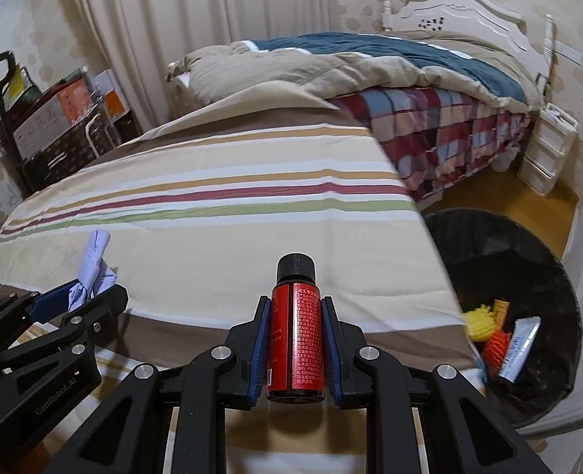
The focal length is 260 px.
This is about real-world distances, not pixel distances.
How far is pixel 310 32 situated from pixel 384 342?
2416 millimetres

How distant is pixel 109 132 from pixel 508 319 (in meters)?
1.73

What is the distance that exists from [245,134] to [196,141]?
0.07 meters

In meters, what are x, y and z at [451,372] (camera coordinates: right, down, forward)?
(0.049, 0.042, 0.059)

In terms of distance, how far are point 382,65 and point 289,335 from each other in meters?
0.51

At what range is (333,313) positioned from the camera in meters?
0.10

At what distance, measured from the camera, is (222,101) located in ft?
0.98

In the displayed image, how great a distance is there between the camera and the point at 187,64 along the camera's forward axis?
0.85m

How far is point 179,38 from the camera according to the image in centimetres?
125.9

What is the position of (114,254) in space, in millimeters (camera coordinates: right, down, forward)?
(-153, 14, 182)

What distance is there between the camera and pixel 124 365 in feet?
0.38

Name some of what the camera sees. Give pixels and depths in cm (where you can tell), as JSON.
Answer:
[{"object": "plaid skirt", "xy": [440, 139], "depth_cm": 58.9}, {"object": "small red bottle", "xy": [296, 339], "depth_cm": 9.3}, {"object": "paper wad", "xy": [92, 264], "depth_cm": 13.5}, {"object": "black round bin", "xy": [552, 273]}]

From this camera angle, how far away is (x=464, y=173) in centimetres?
77.9

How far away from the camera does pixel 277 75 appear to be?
1.190 feet

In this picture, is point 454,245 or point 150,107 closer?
point 454,245

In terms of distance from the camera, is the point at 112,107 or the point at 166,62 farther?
the point at 166,62

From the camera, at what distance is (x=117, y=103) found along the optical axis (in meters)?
1.19

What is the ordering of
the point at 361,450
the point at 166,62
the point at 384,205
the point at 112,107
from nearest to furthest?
the point at 361,450, the point at 384,205, the point at 112,107, the point at 166,62
